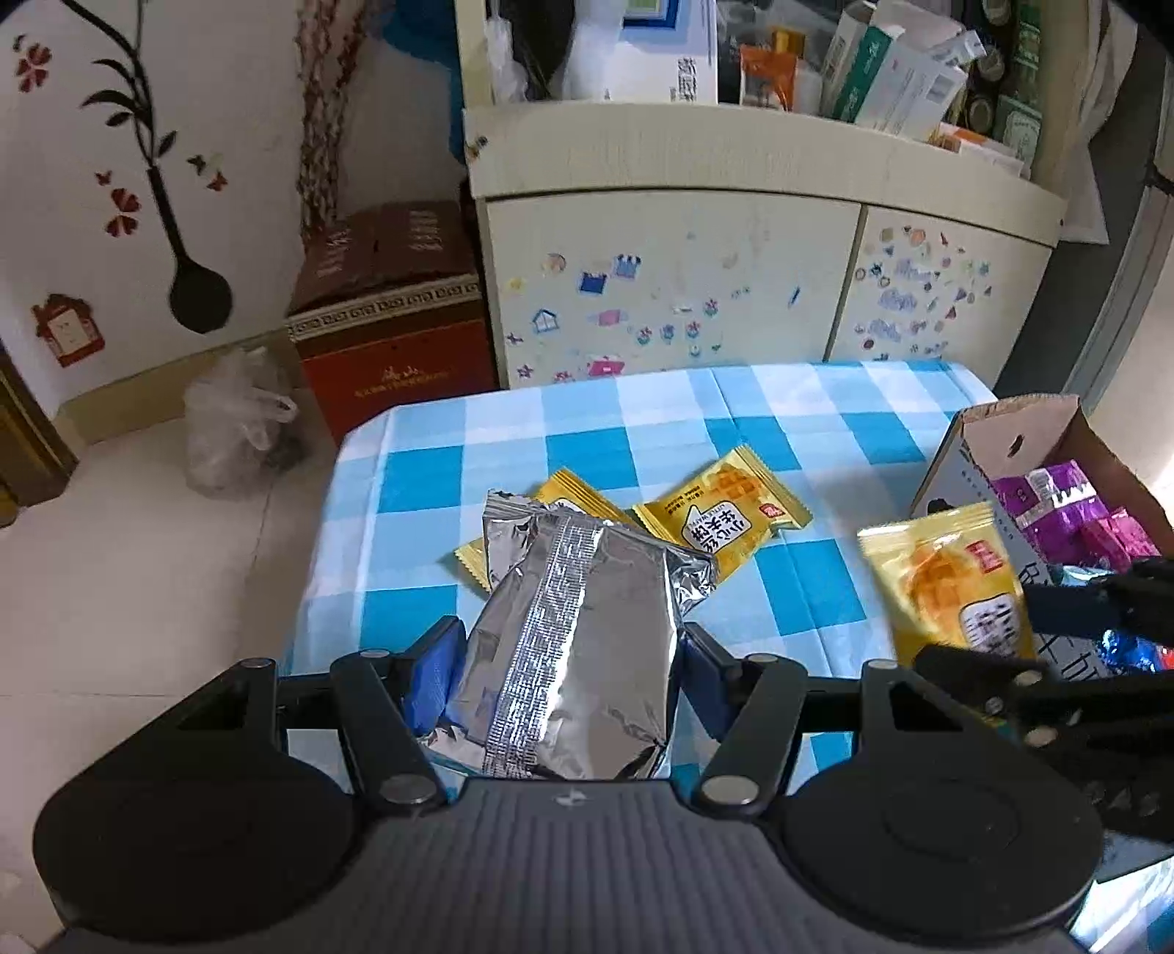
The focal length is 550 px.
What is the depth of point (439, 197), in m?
0.676
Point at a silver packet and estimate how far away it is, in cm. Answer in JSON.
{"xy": [560, 690], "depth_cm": 12.5}
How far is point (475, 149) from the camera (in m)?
0.259
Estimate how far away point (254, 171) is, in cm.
58.3
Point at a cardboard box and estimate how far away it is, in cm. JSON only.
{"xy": [385, 326], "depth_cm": 51.9}
